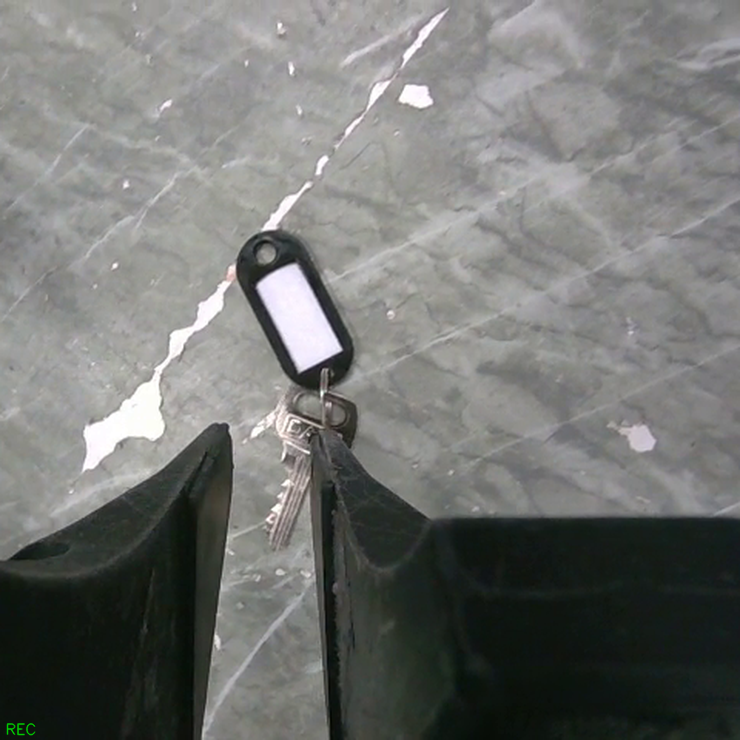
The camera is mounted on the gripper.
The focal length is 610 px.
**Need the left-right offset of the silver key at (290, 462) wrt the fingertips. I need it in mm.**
right: 2 mm

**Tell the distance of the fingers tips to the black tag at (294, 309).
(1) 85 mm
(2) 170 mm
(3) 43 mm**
3

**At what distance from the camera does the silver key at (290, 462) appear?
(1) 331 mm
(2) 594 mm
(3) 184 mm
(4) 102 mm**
3

